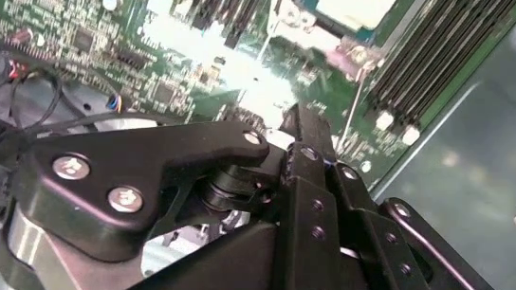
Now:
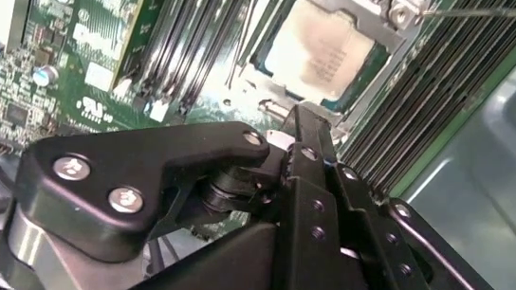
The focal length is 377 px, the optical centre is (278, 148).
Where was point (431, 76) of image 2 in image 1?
[462, 2]
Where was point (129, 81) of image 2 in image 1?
[191, 1]
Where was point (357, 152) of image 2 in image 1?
[391, 76]
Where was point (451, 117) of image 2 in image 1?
[480, 43]
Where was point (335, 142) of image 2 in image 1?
[370, 70]
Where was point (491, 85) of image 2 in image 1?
out of view
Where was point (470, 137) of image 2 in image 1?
[498, 62]
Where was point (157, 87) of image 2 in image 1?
[213, 11]
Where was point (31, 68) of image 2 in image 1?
out of view
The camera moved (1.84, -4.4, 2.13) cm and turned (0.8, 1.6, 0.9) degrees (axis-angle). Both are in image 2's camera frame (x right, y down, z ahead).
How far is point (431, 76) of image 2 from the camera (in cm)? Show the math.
In image 1: (462, 2)
Lens distortion: small
Corrected for the turn = (462, 2) rotated by (-0.8, -1.6, -0.9) degrees = (446, 7)
Parallax in y = 7 - 76 = -69 px
Pixels from centre = 7 - 148 = -141 px
Depth = (focal length * move down - pixels from centre * move ahead) / parallax = (377 * (-4.4) - (-141) * 2.13) / (-69) = (-1658.8 - (-300.33)) / (-69) = -1358.47 / (-69) = 19.7 cm
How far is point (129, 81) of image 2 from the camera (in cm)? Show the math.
In image 1: (191, 1)
Lens distortion: small
Corrected for the turn = (191, 1) rotated by (-0.8, -1.6, -0.9) degrees = (178, 8)
Parallax in y = 8 - 81 = -73 px
Pixels from centre = 8 - 148 = -140 px
Depth = (focal length * move down - pixels from centre * move ahead) / parallax = (377 * (-4.4) - (-140) * 2.13) / (-73) = (-1658.8 - (-298.2)) / (-73) = -1360.6 / (-73) = 18.6 cm
